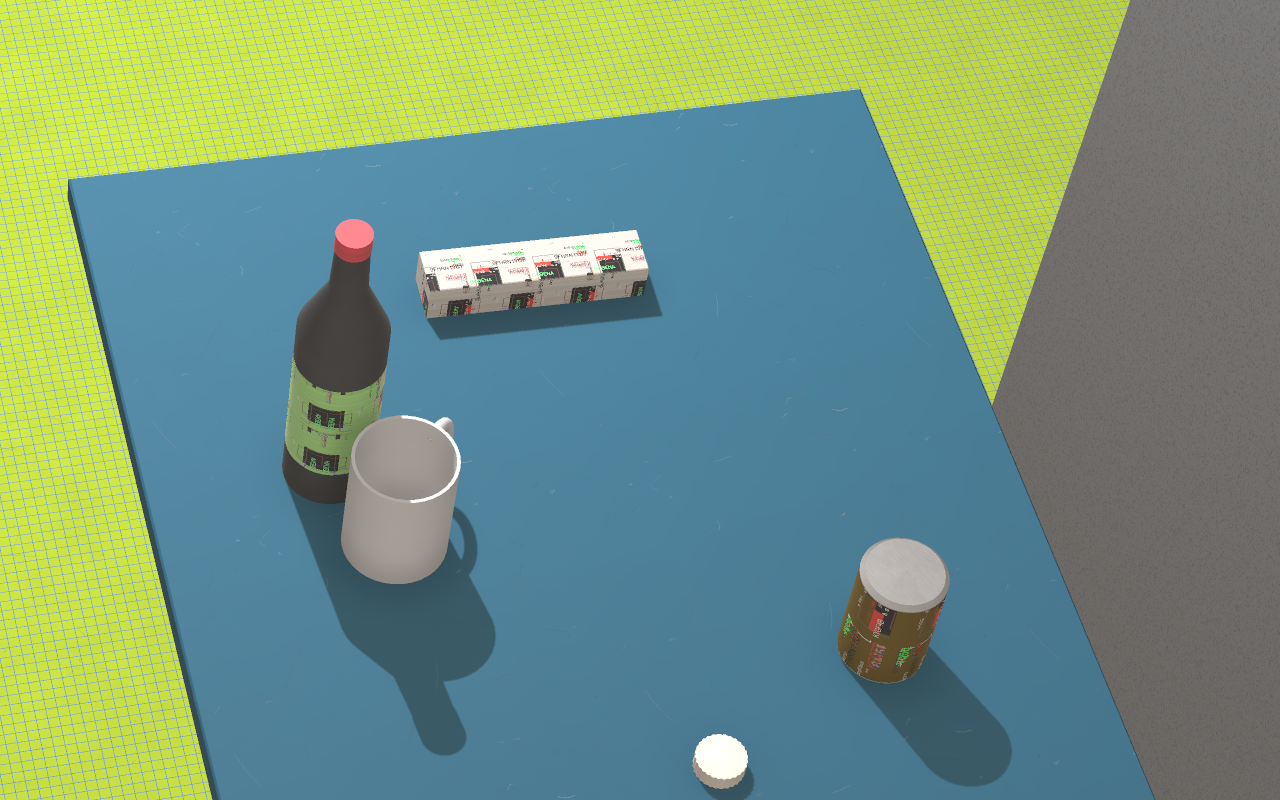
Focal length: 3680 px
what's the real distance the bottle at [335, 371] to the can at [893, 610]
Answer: 1.6 ft
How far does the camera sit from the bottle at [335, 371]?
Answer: 9.6 ft
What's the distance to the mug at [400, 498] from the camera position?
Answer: 10.1 ft
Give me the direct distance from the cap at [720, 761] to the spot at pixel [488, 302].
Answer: 1.6 ft
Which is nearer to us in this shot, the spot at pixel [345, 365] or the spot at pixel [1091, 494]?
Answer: the spot at pixel [345, 365]
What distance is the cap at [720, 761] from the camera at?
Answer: 9.7 ft
